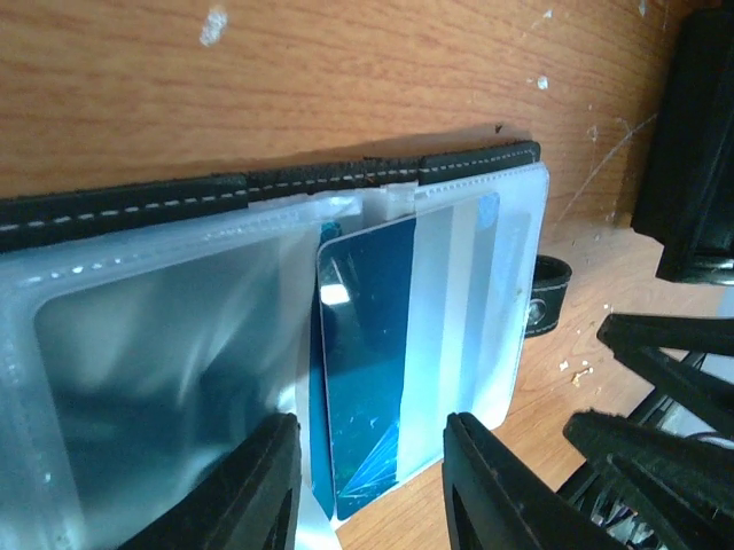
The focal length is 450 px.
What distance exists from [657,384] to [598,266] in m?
0.068

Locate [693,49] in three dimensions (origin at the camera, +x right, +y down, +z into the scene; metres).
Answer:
(0.139, -0.095, 0.187)

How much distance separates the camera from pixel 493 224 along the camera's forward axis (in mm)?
118

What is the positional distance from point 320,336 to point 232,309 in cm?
2.2

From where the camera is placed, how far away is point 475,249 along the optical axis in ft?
0.381

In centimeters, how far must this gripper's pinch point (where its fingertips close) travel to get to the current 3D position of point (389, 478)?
4.3

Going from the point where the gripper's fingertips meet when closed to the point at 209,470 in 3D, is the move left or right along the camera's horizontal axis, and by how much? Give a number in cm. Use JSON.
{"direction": "left", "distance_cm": 3.0}

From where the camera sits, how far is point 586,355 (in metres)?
0.259

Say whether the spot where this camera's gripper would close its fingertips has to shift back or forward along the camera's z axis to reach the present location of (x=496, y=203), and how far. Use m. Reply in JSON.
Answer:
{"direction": "forward", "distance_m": 0.020}

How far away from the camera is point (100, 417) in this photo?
0.066 metres

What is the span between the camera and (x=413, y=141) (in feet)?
0.346

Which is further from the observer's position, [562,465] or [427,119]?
[562,465]

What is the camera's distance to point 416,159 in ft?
0.339

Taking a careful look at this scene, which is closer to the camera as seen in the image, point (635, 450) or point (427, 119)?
point (427, 119)

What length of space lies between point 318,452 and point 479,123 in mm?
94

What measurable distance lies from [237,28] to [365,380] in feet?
0.250

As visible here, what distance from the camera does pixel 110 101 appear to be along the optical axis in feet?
0.205

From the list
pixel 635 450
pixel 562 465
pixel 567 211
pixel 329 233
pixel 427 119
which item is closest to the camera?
pixel 329 233

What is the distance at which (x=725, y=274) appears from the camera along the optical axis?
19.9 cm

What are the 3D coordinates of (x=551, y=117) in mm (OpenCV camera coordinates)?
(61, -51, 144)

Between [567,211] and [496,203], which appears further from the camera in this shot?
[567,211]

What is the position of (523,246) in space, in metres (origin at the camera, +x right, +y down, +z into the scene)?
(0.047, -0.009, 0.130)

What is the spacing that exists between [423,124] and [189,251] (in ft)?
0.211

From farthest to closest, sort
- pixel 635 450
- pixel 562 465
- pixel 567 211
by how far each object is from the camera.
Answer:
pixel 562 465 → pixel 567 211 → pixel 635 450

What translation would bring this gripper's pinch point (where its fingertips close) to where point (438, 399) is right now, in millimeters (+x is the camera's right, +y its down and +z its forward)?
(21, 1, 37)

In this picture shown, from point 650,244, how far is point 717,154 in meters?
0.105

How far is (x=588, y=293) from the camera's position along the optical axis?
225 millimetres
